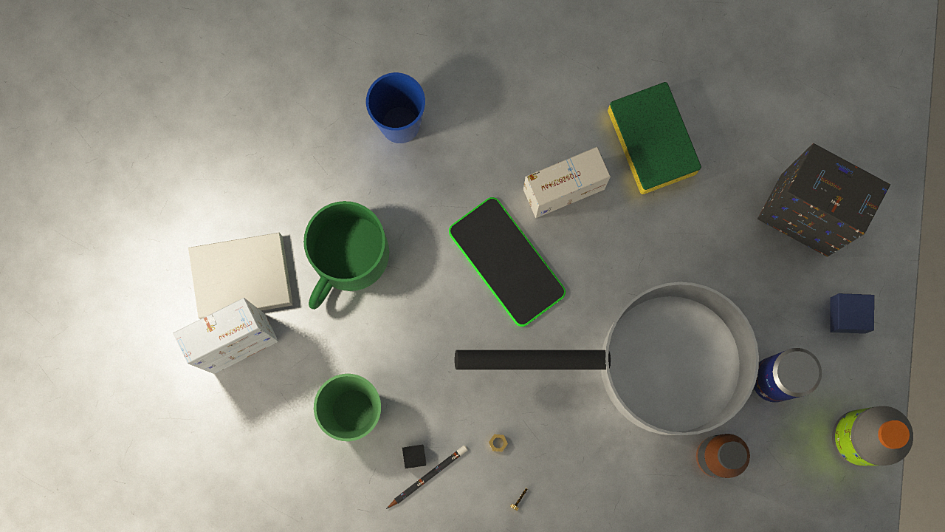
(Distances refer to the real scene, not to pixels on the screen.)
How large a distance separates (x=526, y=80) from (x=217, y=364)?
496 mm

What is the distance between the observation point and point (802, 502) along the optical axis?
5.752ft

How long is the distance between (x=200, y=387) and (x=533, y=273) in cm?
41.1

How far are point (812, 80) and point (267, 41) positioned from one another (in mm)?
656

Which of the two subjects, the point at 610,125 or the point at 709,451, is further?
the point at 610,125

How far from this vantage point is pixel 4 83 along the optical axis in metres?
1.82

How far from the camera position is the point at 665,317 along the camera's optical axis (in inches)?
70.02

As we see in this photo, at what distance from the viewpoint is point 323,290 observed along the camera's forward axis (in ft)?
5.78

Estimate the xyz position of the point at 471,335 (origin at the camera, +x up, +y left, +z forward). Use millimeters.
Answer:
(-81, 1, 1780)

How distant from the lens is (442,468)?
1752mm

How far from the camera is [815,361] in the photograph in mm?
1641

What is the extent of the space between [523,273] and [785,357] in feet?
1.06

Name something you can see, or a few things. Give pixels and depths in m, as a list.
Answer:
- mug [345,249]: 1.789 m
- box [226,337]: 1.611 m

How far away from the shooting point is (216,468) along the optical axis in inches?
69.23

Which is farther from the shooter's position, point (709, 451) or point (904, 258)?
point (904, 258)

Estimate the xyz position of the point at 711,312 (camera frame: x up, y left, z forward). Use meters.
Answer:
(-0.055, -0.280, 1.779)

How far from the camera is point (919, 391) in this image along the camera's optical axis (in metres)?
2.70
